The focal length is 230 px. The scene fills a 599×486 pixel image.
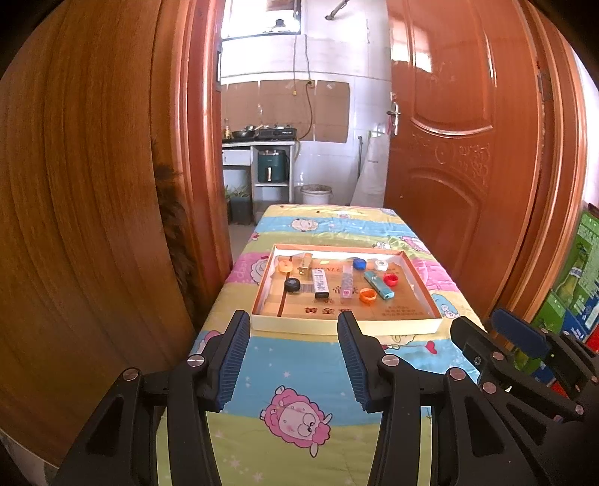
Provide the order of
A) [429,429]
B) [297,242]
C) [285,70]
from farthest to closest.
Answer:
[285,70], [297,242], [429,429]

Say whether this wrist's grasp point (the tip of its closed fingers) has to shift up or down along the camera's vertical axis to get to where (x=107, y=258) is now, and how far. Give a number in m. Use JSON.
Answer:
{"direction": "up", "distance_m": 0.033}

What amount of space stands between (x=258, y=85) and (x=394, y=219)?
6.693ft

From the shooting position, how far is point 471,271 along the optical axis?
661mm

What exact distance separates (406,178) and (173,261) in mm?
1094

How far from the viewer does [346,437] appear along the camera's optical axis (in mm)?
193

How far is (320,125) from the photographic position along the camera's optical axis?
201.5 centimetres

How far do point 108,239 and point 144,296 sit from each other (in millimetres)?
85

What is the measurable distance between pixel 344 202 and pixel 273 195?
2.481ft

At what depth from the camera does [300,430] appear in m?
0.20

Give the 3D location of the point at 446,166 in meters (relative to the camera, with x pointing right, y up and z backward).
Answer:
(0.596, 0.353, -0.722)

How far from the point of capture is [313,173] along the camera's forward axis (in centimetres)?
223.1

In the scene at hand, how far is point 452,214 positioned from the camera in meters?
0.74

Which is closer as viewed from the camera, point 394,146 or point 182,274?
point 182,274

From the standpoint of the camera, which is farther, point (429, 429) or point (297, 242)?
point (297, 242)

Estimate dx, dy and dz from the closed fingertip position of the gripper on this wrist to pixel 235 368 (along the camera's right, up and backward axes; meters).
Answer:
(-0.025, -0.013, 0.042)

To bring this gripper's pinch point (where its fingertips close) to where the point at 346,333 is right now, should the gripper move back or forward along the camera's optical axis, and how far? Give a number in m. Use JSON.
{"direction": "back", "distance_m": 0.031}

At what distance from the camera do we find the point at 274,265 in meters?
0.49

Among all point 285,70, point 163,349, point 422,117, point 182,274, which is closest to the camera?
point 163,349

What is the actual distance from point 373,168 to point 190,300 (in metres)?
1.67

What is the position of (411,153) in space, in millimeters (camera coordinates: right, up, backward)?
(552, 490, -926)

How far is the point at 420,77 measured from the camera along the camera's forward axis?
687 millimetres

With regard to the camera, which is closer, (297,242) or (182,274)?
(182,274)

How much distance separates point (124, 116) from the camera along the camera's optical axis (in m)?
0.15

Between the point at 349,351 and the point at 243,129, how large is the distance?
7.979 ft

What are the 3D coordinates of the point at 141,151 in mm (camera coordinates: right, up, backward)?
(-167, 113, -190)

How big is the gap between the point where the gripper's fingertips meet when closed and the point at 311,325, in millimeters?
203
